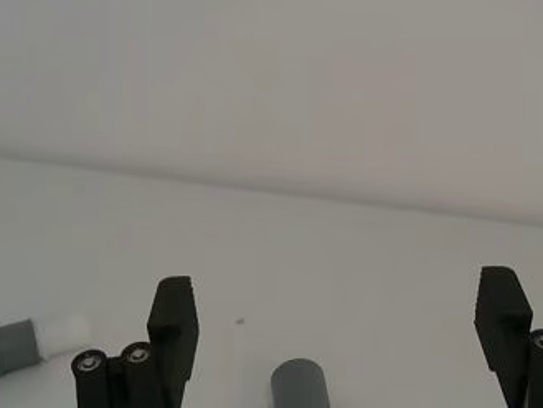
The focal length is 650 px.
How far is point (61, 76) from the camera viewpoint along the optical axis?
0.524m

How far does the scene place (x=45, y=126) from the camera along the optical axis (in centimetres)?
55.6

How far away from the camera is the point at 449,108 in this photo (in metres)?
0.455

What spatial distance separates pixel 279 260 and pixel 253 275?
0.080ft

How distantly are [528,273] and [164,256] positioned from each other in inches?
9.94

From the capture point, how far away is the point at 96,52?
1.651ft

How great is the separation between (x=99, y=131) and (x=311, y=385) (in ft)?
1.038

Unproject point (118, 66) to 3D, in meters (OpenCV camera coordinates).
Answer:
(-0.116, -0.104, 0.506)

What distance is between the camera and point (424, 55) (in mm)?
438

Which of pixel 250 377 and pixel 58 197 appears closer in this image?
pixel 250 377

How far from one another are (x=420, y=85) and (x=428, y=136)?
0.135 feet

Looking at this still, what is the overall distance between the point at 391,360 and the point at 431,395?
32 mm

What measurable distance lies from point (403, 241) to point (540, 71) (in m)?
0.149

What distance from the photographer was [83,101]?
0.532m

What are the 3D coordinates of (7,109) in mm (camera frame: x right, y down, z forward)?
(-219, -78, 556)

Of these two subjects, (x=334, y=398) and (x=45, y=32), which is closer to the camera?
(x=334, y=398)

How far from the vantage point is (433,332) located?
38.8 cm

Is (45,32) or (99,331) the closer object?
(99,331)

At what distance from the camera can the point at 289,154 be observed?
510 millimetres

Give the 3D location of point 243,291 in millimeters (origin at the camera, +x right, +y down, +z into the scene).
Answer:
(-18, 57, 421)

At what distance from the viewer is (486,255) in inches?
17.80
